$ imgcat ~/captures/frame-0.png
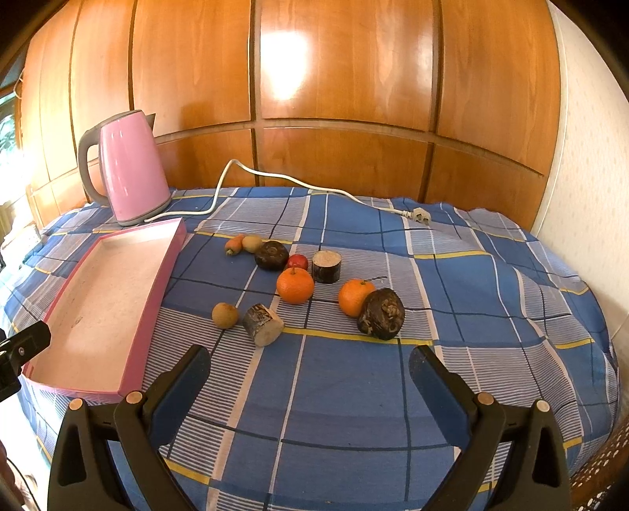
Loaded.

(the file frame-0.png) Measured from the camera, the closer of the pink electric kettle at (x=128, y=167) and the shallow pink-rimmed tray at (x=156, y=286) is the shallow pink-rimmed tray.
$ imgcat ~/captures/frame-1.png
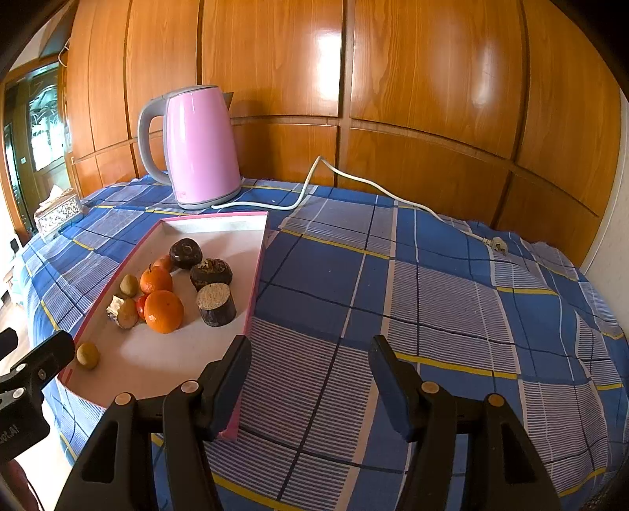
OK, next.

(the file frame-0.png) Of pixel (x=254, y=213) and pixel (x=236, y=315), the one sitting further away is pixel (x=254, y=213).
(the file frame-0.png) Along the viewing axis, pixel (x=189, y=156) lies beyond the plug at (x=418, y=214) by 11 centimeters.
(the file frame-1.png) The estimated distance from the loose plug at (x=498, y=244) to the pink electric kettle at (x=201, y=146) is 55 centimeters.
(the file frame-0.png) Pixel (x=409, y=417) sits 15 centimeters from the camera.
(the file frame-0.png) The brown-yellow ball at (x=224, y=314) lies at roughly 21 centimeters from the camera.
